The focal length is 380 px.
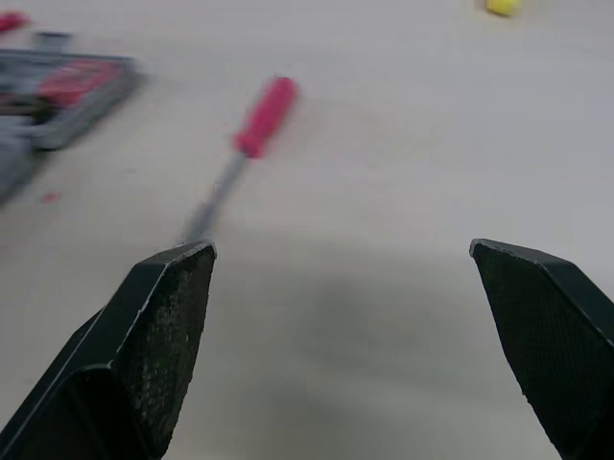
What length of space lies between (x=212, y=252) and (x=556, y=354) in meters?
0.079

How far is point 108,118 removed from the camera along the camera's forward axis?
285 mm

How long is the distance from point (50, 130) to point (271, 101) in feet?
0.505

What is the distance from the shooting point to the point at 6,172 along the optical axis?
227 mm

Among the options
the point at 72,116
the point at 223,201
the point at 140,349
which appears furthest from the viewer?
the point at 72,116

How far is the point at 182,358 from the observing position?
0.246 feet

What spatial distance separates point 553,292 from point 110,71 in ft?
1.136

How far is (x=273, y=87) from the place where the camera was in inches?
10.93

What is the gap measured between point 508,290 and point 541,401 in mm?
23

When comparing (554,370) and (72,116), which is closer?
(554,370)

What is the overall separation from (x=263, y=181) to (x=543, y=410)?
18.4 cm

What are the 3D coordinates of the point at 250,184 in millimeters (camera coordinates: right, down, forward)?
(-36, -27, 226)

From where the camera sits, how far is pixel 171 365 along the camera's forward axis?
2.74 inches

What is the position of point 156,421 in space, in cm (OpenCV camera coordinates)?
(-2.7, 3.3, 6.4)

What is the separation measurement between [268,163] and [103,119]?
147mm

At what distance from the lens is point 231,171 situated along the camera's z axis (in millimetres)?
235

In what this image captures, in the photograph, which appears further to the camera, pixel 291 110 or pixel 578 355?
pixel 291 110

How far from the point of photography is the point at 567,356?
0.211 ft

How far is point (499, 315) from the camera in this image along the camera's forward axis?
89 millimetres

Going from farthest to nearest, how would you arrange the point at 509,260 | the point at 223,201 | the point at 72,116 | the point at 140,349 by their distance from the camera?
the point at 72,116 > the point at 223,201 > the point at 509,260 > the point at 140,349

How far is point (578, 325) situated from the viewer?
0.062m

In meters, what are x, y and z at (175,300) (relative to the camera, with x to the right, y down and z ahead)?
(-0.026, 0.014, 0.073)

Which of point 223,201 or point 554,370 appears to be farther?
point 223,201
